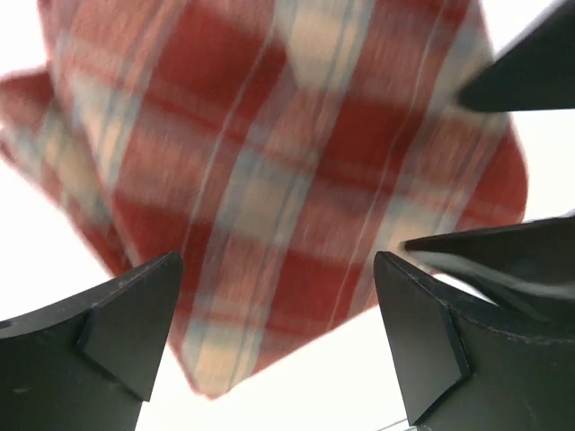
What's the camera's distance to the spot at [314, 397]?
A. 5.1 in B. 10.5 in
B
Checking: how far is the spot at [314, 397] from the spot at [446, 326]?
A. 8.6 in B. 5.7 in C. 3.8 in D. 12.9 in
A
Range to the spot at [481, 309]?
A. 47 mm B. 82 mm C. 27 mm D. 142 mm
B
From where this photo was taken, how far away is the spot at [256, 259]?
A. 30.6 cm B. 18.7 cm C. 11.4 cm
B
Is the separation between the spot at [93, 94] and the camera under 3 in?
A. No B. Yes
A
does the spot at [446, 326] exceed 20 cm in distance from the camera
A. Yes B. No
B
